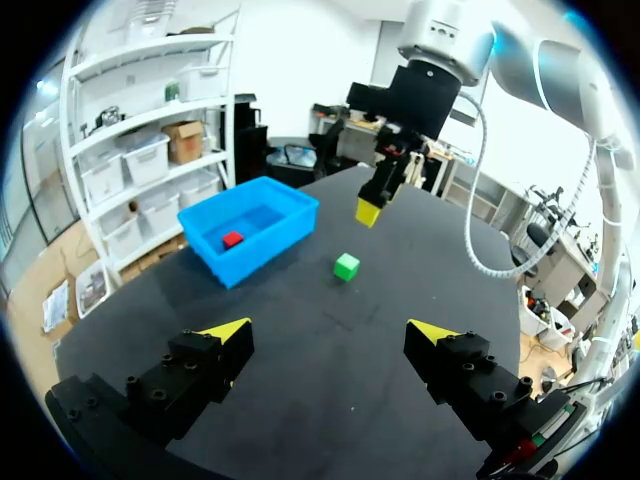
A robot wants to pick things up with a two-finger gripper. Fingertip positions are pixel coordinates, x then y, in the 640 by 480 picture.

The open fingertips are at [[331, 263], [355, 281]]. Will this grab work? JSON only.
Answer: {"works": true}

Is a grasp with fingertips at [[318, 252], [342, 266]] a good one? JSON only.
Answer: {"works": false, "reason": "finger_hits_object"}

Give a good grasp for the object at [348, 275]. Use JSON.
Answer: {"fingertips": [[333, 263], [358, 278]]}

